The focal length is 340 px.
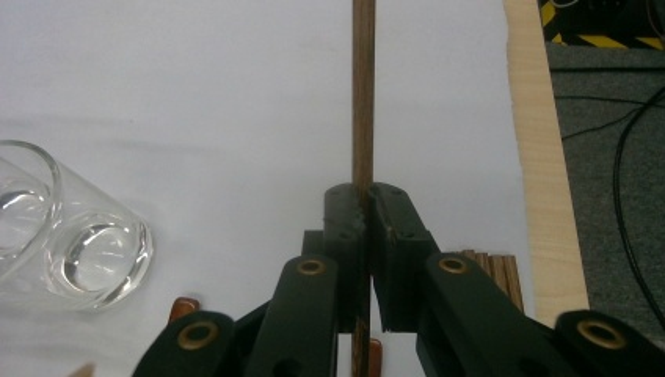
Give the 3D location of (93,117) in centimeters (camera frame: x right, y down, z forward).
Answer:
(-19.1, -5.8, 27.0)

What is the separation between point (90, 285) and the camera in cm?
18.3

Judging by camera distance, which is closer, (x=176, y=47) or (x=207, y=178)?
(x=207, y=178)

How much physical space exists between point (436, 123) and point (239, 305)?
17.9 cm

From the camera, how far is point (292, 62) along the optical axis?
0.276 metres

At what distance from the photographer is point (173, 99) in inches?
10.65

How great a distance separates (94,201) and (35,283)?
0.043 m

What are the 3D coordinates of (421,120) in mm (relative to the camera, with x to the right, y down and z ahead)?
(64, -50, 245)

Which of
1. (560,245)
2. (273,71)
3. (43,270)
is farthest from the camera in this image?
(273,71)

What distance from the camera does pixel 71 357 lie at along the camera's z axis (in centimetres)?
19.7

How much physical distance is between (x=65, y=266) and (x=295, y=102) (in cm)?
17.3

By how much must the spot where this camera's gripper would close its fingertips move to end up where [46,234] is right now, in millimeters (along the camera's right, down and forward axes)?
(-125, 12, 25)

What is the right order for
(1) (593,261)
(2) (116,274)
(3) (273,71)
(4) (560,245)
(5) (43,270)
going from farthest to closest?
(1) (593,261) > (3) (273,71) > (4) (560,245) > (2) (116,274) > (5) (43,270)

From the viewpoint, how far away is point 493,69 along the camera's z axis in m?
0.259

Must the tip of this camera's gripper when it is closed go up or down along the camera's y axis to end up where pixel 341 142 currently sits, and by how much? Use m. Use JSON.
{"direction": "up", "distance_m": 0.040}

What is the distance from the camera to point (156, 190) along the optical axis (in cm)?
23.8

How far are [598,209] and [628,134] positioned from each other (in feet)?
0.871

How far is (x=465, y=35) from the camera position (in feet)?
0.901

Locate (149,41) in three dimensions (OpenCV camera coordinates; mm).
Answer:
(-162, -131, 299)

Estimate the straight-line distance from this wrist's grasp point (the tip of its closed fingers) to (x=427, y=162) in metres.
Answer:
0.133

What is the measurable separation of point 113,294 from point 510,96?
0.965 feet

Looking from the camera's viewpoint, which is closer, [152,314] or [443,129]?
[152,314]

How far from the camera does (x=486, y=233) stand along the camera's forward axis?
209 mm

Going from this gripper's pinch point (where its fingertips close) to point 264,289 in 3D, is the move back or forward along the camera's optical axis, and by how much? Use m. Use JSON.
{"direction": "forward", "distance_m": 0.092}

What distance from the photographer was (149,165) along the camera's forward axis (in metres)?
0.247

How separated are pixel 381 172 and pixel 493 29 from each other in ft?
0.526

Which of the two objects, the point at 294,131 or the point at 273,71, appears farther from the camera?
the point at 273,71
